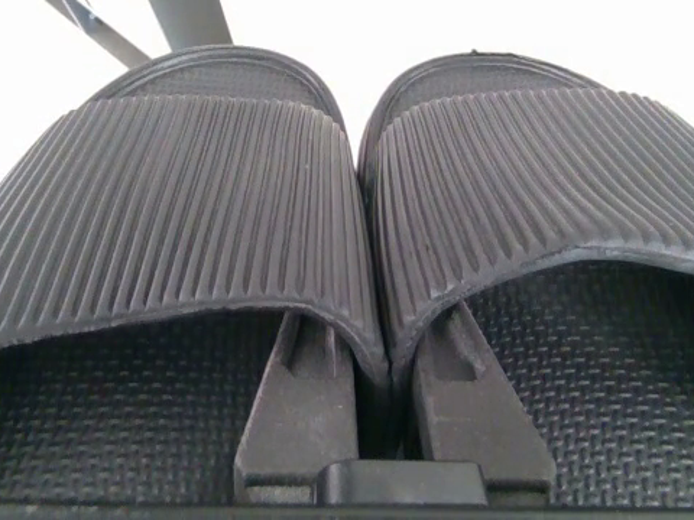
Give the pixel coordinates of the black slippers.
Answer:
(194, 202)

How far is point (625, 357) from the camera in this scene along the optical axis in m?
0.10

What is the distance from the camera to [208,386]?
0.10 metres

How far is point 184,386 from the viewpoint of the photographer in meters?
0.10

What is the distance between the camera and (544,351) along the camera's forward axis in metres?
0.10

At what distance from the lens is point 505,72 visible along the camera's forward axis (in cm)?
12.9

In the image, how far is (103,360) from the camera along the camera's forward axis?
0.314 ft

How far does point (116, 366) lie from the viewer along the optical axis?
0.10 metres

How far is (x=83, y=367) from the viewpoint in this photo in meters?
0.09
